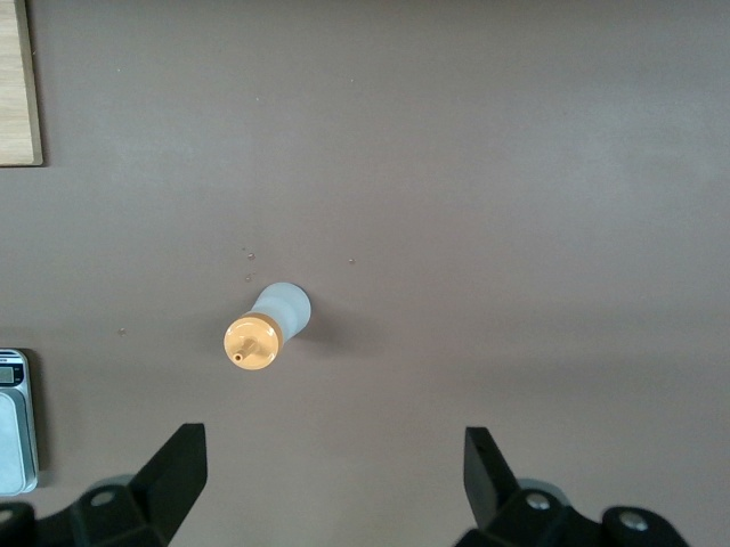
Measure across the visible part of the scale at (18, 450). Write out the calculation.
Actual size: about 19.1 cm
Opposite edges: (19, 352), (19, 494)
Size in pixels = 494 - 352 = 142 px
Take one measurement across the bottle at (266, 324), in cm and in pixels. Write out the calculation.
Actual size: about 4.6 cm
Opposite edges: (251, 310), (285, 342)
Size in pixels = sqrt((285 - 251)^2 + (342 - 310)^2) = 47 px
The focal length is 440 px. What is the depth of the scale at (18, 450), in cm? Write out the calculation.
Depth = focal length * actual size / size in pixels = 440 * 19.1 / 142 = 59.2 cm
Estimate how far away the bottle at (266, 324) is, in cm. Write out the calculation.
Depth = focal length * actual size / size in pixels = 440 * 4.6 / 47 = 43.1 cm
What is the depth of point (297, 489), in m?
0.618
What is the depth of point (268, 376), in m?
0.596
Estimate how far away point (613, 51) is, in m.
0.527
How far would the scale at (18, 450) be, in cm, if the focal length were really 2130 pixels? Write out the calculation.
Depth = focal length * actual size / size in pixels = 2130 * 19.1 / 142 = 286.5 cm
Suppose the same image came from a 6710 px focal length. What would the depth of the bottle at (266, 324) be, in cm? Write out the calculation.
Depth = focal length * actual size / size in pixels = 6710 * 4.6 / 47 = 656.7 cm
